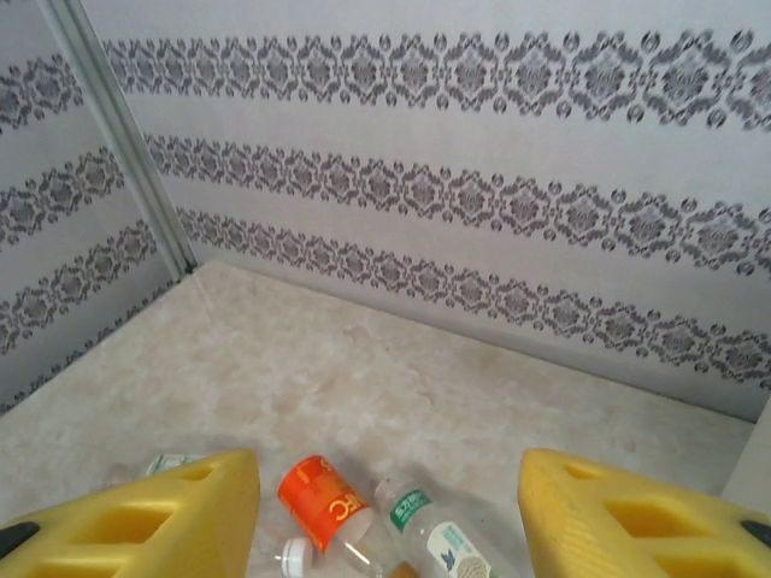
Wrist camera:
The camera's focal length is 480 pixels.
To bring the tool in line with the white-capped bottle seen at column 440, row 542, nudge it right.
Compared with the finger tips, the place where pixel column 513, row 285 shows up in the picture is higher.
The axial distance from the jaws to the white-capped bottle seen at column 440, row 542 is 19.4 centimeters.
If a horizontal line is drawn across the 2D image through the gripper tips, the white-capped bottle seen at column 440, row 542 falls below it.
